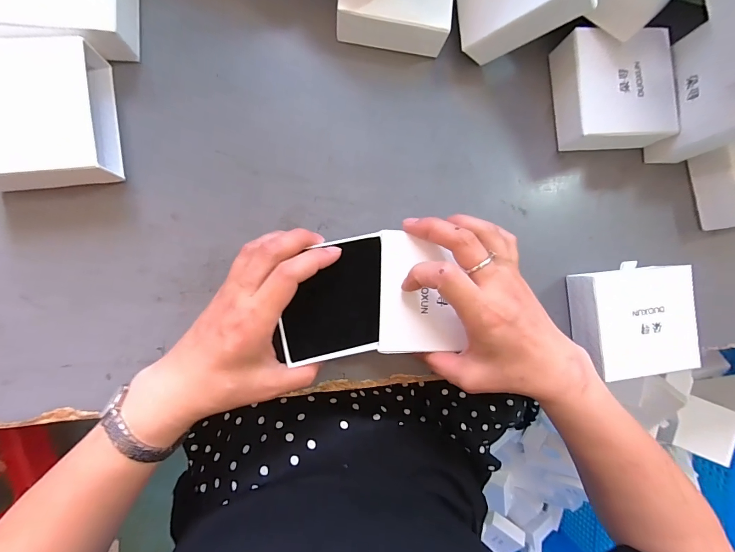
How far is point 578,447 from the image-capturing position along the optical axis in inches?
10.20

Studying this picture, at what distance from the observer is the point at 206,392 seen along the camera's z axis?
225 mm

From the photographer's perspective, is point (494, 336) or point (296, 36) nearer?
point (494, 336)

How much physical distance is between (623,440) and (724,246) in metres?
0.247

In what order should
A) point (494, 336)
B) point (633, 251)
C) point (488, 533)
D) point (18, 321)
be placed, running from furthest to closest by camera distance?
point (488, 533), point (633, 251), point (18, 321), point (494, 336)

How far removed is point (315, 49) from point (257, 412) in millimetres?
348

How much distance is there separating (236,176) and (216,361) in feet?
0.489

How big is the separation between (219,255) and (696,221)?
1.476ft

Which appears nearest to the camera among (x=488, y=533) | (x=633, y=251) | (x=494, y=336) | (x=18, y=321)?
(x=494, y=336)

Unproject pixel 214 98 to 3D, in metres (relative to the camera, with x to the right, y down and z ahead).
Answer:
(-0.125, -0.145, 0.285)

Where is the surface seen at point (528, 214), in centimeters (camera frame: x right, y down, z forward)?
(15.2, -5.8, 32.7)

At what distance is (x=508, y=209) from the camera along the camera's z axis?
32.2 centimetres

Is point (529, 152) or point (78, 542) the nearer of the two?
point (78, 542)

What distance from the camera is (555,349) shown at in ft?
0.793

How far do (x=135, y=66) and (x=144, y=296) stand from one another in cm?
18.6

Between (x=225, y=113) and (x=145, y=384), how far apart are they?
215 millimetres

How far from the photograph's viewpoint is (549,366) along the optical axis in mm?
237

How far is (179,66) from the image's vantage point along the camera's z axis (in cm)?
28.2

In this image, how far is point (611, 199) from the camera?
1.114 feet

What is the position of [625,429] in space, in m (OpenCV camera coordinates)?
(0.188, 0.112, 0.253)

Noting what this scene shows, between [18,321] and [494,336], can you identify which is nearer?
[494,336]

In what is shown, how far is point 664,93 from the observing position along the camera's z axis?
30.1 cm

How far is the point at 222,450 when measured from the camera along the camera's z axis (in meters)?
0.347
